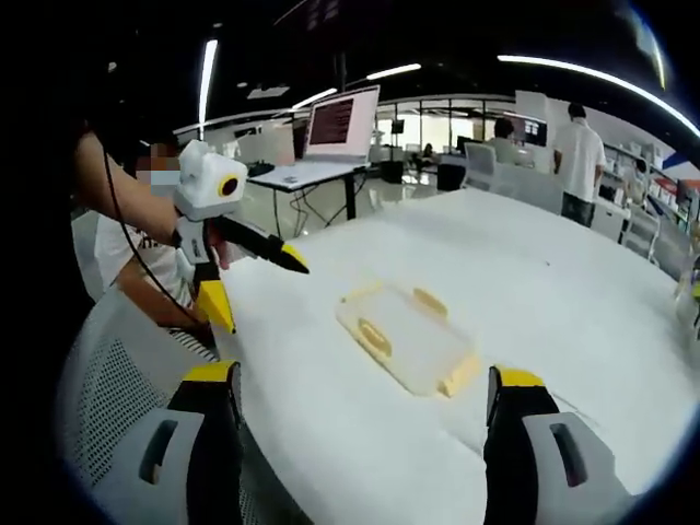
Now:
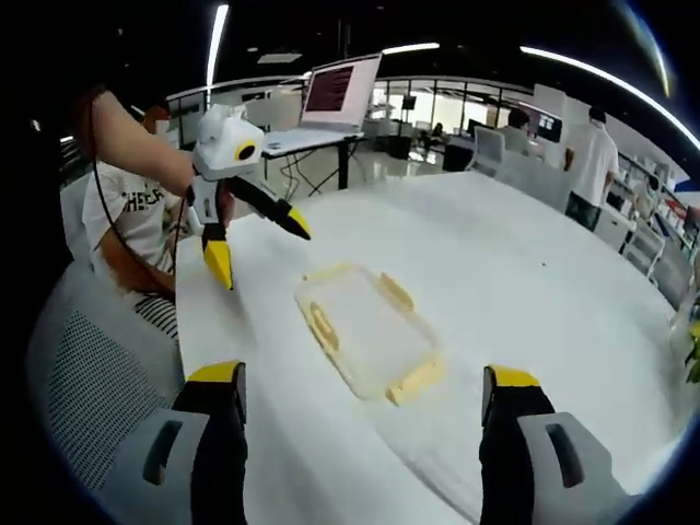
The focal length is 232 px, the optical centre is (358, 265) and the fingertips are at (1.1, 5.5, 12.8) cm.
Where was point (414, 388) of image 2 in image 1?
[463, 380]
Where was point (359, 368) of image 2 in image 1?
[410, 369]
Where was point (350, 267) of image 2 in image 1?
[382, 286]
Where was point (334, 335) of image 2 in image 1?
[387, 343]
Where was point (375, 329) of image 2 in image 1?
[417, 336]
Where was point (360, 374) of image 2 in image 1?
[412, 375]
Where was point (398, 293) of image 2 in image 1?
[432, 303]
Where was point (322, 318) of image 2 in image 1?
[373, 331]
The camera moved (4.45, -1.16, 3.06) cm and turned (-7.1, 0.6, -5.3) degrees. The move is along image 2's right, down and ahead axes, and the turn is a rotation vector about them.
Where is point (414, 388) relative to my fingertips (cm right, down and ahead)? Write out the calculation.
Same point in image 1: (463, 380)
Lens distortion: too large to triangulate
Estimated depth ~ 19.6 cm
Right of the camera ~ 5.4 cm
Down from the camera ~ 11.8 cm
Offset = (right, down, depth) - fingertips = (5.4, 11.8, 19.6) - (1.1, 5.5, 12.8) = (4.3, 6.3, 6.8) cm
Is that point where the fingertips would close? no
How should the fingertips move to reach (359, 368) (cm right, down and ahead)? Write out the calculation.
Same point in image 1: (410, 369)
Lens distortion: too large to triangulate
Estimated depth ~ 21.6 cm
Right of the camera ~ 0.1 cm
Down from the camera ~ 10.2 cm
Offset = (right, down, depth) - fingertips = (0.1, 10.2, 21.6) - (1.1, 5.5, 12.8) = (-1.0, 4.7, 8.8) cm
Is that point where the fingertips would close? no
